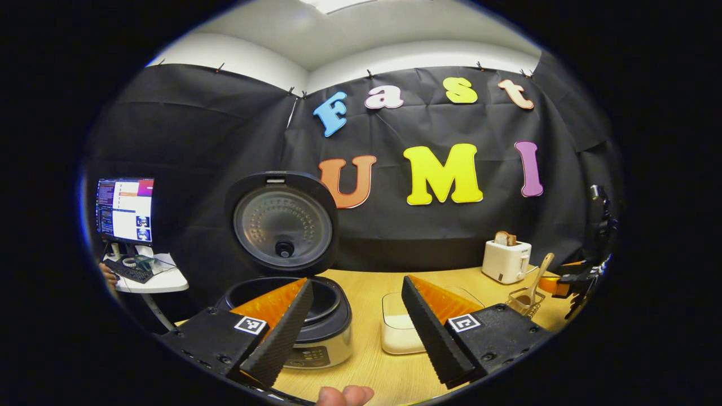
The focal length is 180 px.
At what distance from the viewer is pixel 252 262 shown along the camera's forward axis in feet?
0.984

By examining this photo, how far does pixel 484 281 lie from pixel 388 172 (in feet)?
2.098

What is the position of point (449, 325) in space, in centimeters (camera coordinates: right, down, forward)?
(4.4, 6.7, 6.0)

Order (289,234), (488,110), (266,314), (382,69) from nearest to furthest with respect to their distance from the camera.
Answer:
(266,314) < (289,234) < (488,110) < (382,69)

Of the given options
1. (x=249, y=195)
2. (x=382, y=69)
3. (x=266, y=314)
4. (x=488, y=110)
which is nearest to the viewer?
(x=266, y=314)

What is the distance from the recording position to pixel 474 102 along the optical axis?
0.575 m

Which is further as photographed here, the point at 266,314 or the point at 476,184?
the point at 476,184

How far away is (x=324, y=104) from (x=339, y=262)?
1.043 m

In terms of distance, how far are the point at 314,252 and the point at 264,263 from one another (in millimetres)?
110

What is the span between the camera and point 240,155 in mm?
772

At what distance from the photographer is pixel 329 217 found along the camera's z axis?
1.012 feet

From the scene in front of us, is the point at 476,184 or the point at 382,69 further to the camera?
the point at 382,69

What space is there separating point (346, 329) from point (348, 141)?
2.890 feet

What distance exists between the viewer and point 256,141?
2.760ft

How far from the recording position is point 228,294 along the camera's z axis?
0.606 ft

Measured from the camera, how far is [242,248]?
286mm

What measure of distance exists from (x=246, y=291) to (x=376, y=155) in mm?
762

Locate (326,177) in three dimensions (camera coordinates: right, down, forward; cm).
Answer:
(-16.9, -15.7, 88.8)

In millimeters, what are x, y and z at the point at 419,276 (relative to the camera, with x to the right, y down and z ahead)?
(243, 328, 650)

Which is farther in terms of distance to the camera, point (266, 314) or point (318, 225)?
point (318, 225)

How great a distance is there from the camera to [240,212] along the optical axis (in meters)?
0.263

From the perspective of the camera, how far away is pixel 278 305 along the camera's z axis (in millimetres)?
92

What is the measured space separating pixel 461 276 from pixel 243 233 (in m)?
0.730
